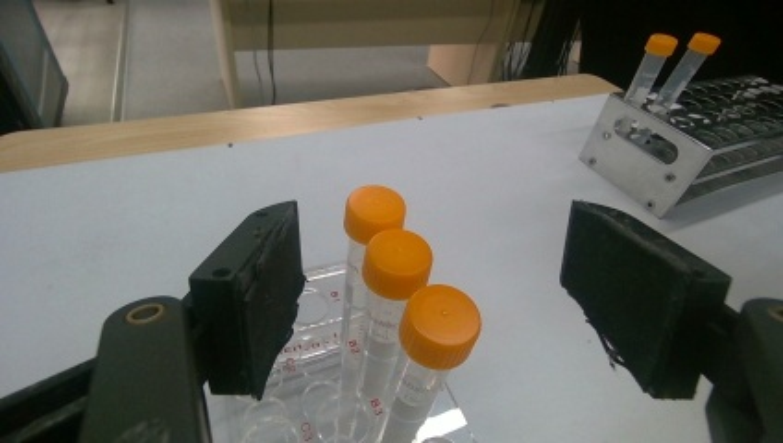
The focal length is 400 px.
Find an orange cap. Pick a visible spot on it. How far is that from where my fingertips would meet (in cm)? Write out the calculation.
Where the fingertips would meet: pixel (426, 228), depth ≈ 11.2 cm
Orange cap: pixel (442, 318), depth ≈ 10.6 cm
Forward = object depth - fingertip depth = 10.6 - 11.2 = -0.6 cm
Right of the fingertips ≈ 0.4 cm
Down from the fingertips ≈ 2.4 cm
Distance = sqrt(forward^2 + right^2 + down^2) = sqrt((-0.6)^2 + 0.4^2 + 2.4^2) = 2.5 cm
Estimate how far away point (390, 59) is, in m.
2.412
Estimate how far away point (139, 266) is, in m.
0.252
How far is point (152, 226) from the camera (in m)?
0.279
